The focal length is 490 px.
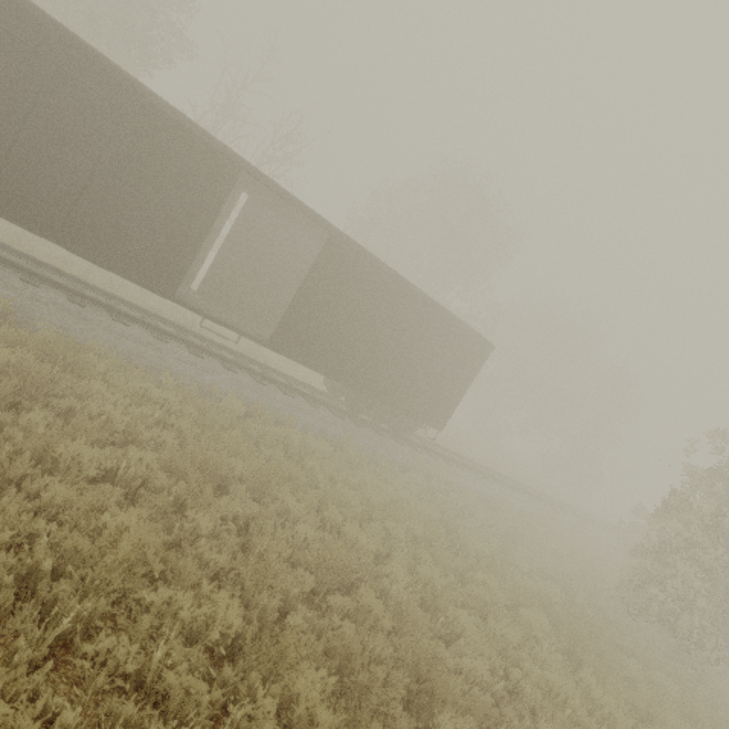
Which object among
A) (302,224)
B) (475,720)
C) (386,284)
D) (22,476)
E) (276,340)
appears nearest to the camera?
(22,476)

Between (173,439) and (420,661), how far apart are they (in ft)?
15.8

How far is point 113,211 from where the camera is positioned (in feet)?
33.4

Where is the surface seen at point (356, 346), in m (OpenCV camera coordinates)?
(-0.29, -0.51, 14.66)

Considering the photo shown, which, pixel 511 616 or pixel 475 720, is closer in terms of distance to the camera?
pixel 475 720

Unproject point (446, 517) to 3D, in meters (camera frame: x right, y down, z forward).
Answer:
(2.20, 4.21, 13.42)

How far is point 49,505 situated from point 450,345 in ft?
43.8

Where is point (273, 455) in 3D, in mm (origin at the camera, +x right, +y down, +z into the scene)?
(-1972, 1957, 10354)

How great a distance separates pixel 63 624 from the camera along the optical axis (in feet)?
12.9

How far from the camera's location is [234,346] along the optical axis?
717 inches

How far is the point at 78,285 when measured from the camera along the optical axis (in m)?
12.4

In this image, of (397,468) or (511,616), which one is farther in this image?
(397,468)

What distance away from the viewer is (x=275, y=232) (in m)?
15.6

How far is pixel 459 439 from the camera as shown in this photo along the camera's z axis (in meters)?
33.9

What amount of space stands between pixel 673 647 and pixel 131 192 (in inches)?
707

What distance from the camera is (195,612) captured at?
4444mm

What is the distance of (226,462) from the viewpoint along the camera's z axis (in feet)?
25.4

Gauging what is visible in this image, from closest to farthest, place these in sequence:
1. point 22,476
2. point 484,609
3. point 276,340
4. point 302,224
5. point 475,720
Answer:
point 22,476 → point 475,720 → point 484,609 → point 276,340 → point 302,224

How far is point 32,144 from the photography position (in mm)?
9118

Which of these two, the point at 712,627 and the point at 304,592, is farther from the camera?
the point at 712,627
